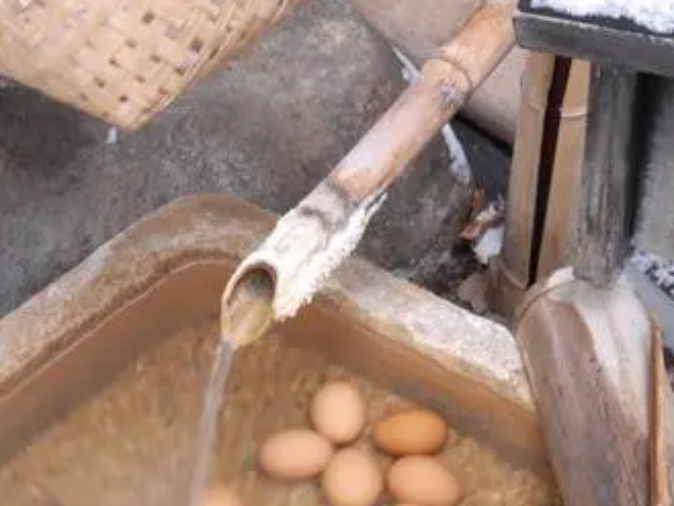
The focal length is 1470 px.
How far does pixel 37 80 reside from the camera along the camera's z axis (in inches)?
85.5

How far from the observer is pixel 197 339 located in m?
2.73

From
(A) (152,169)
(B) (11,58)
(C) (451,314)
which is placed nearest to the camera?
(B) (11,58)

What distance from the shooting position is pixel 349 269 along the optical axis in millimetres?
2622

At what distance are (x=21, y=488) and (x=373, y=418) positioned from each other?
0.62 m

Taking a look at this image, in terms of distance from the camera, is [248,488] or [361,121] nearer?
[248,488]

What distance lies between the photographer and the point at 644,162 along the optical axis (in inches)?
85.0

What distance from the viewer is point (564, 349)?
2.33 metres

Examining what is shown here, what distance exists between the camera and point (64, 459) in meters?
2.58

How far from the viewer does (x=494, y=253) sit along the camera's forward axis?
12.0 feet

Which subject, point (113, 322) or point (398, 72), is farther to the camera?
point (398, 72)

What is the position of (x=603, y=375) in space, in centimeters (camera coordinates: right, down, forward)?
(41, 19, 228)

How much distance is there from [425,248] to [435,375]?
108 centimetres

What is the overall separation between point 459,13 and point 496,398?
4.79 ft

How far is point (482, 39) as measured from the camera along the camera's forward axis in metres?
2.41

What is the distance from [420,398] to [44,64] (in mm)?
908

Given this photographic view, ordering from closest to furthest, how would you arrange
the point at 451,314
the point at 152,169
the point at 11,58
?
1. the point at 11,58
2. the point at 451,314
3. the point at 152,169

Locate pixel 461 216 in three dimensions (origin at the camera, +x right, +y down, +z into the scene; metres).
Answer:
(0.31, -0.09, 3.69)

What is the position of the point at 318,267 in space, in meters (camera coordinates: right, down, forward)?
(-0.03, 0.02, 2.07)

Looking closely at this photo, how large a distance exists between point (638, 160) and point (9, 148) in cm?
152

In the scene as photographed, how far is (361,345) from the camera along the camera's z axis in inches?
103

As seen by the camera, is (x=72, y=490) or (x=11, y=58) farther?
(x=72, y=490)

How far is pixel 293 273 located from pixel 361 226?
0.19 m
